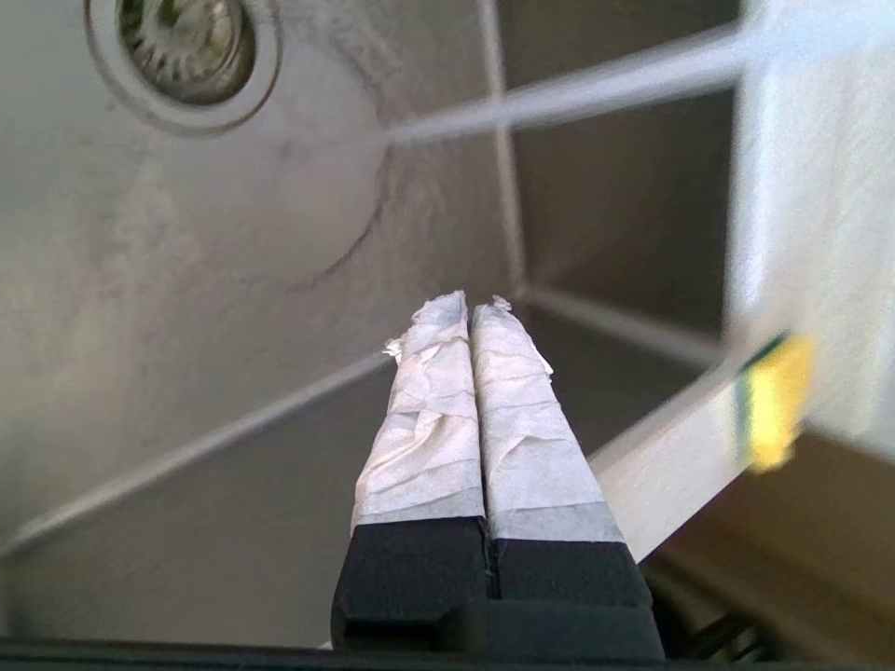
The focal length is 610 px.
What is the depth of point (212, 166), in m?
0.409
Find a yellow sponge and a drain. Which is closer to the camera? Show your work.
Yellow sponge: at (773, 380), depth ~ 42.4 cm
Drain: at (185, 52), depth ~ 38.4 cm
Comparison: 38.4 < 42.4
Answer: drain
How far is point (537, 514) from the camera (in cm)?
7.9
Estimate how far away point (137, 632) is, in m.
0.338
